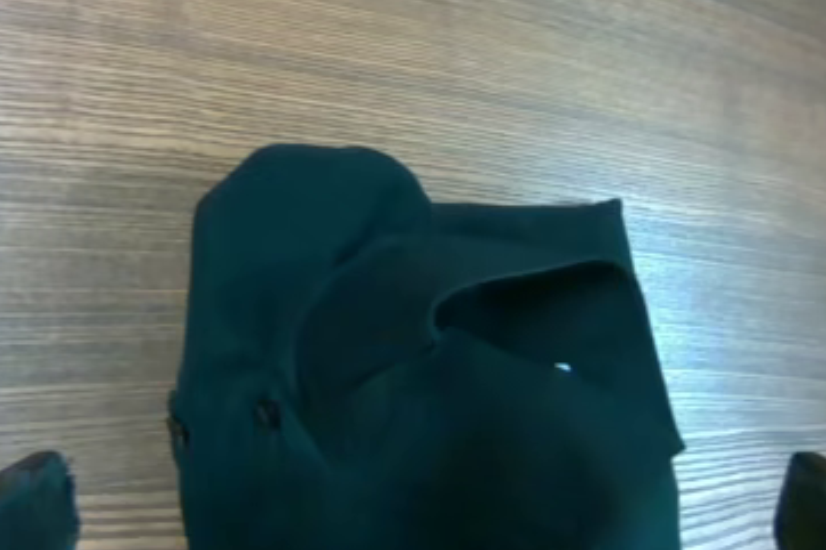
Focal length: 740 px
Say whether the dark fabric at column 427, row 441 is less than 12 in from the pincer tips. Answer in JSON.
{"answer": true}
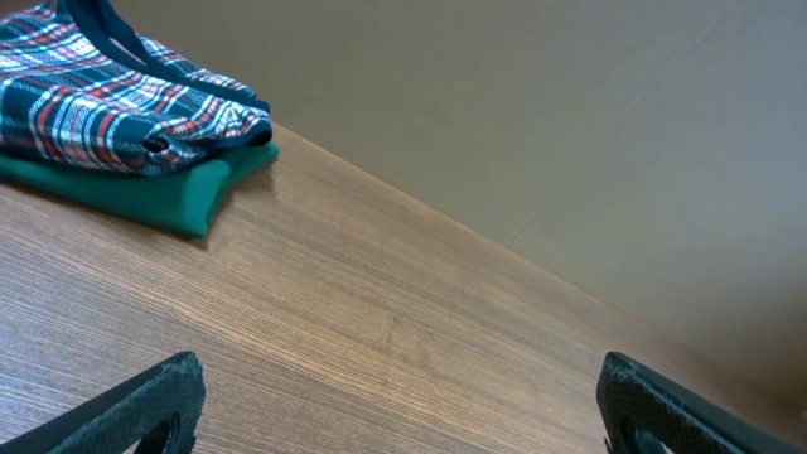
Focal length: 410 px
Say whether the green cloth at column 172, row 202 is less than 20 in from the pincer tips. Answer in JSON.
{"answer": true}
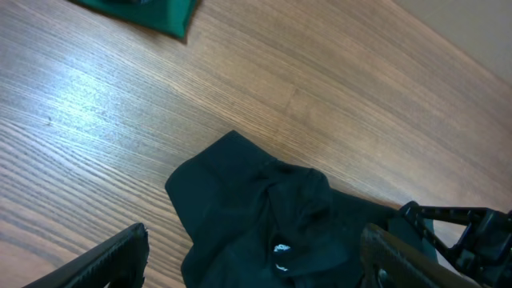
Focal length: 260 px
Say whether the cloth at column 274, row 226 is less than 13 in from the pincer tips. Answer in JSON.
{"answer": true}
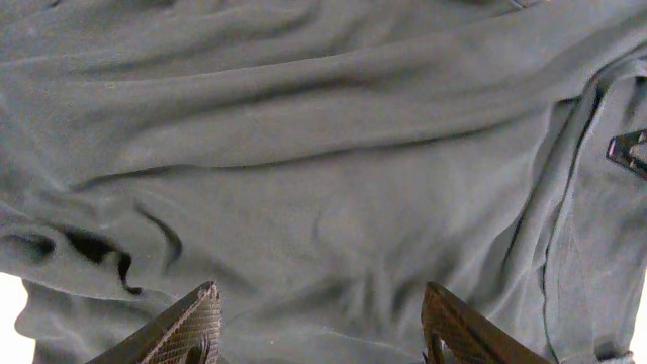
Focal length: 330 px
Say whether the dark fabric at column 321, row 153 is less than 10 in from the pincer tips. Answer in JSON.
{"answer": true}
